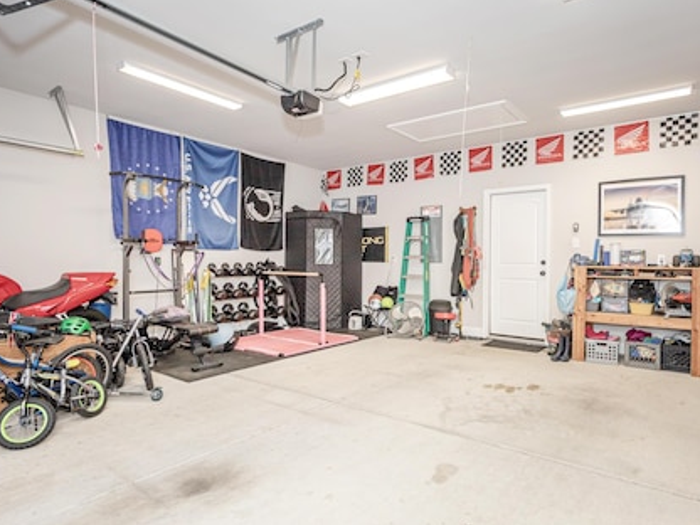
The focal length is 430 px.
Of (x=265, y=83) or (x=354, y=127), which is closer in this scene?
(x=265, y=83)

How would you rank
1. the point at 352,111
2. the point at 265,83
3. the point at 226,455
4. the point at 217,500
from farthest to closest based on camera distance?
the point at 352,111 → the point at 265,83 → the point at 226,455 → the point at 217,500

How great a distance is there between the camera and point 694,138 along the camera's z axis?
492 centimetres

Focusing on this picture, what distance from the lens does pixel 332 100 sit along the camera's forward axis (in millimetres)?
4576

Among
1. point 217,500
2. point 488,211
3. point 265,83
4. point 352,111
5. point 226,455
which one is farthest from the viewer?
point 488,211

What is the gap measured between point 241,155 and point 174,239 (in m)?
1.82

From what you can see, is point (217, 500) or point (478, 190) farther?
point (478, 190)

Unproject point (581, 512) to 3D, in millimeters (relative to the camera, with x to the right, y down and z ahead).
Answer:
(1122, 1207, 1919)

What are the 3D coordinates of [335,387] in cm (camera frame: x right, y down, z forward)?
(-11, 118, 396)

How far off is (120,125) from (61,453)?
4.30 metres

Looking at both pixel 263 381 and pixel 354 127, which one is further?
pixel 354 127

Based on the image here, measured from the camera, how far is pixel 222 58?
382 cm

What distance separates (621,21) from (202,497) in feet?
13.7

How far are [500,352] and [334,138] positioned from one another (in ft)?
12.6

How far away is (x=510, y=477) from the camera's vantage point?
2.26 meters

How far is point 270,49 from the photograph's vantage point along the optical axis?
3740mm

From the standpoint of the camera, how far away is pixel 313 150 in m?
7.07

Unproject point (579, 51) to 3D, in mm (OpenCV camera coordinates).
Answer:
(1967, -1785, 3591)

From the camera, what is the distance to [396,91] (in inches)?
174

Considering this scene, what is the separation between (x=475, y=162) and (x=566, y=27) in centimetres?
351

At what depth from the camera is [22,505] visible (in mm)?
2155

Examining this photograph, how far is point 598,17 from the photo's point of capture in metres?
3.08

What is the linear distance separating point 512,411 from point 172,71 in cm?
433
